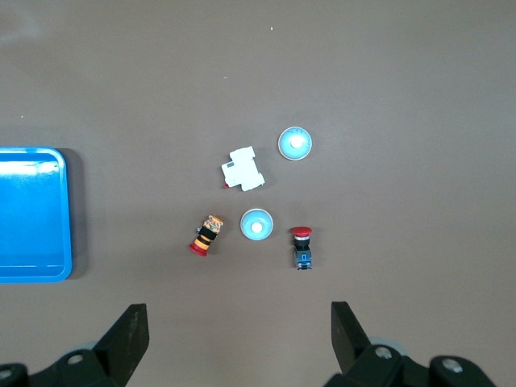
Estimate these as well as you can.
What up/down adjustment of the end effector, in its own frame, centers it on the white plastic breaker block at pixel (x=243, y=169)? Up: 5.7 centimetres.
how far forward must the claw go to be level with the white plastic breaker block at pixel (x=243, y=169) Roughly 42.7 centimetres.
